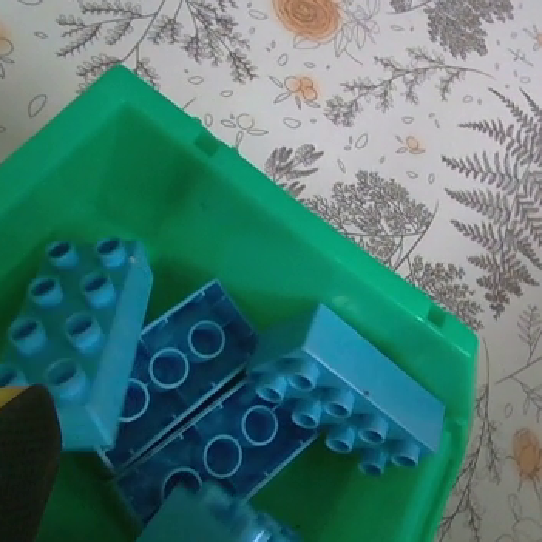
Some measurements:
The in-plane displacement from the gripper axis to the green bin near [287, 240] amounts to 17 mm to the left and 21 mm down.
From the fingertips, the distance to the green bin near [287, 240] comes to 93 mm.
